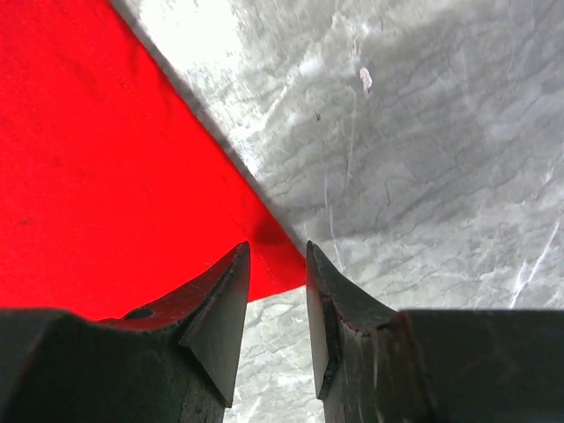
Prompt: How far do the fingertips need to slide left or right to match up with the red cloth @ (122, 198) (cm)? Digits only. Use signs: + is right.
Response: -7.1

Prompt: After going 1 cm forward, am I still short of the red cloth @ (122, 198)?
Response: Yes.

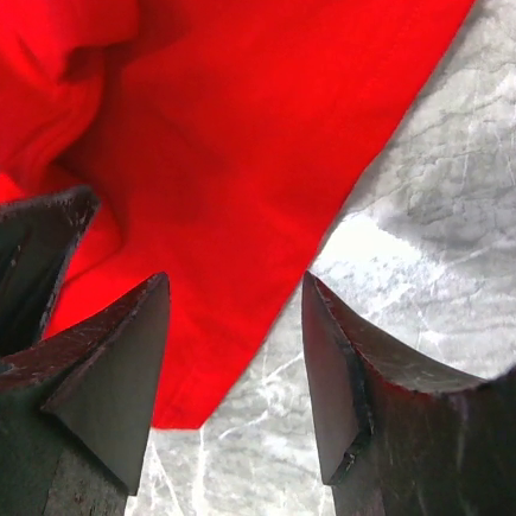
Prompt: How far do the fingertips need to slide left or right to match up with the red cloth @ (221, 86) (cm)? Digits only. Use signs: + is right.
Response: -0.7

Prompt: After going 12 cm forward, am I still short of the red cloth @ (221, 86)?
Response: No.

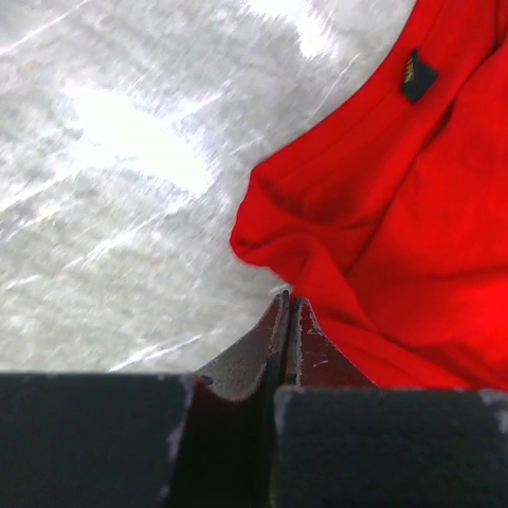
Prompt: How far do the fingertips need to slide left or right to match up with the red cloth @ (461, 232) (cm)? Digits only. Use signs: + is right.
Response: +8.4

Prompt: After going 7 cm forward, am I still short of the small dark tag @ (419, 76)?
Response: Yes.

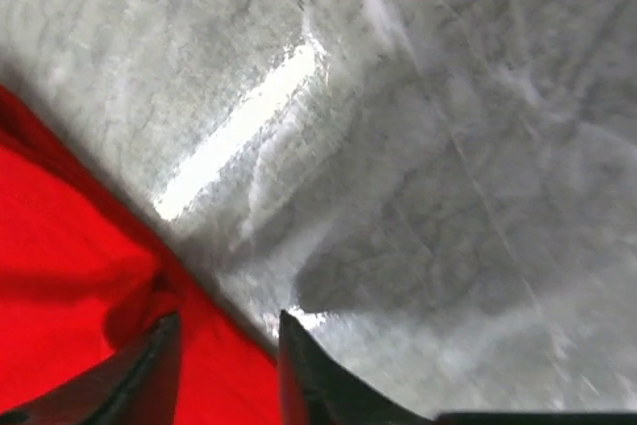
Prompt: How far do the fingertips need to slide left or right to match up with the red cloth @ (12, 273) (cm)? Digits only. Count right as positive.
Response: -7.8

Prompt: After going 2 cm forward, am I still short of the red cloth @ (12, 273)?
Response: Yes.

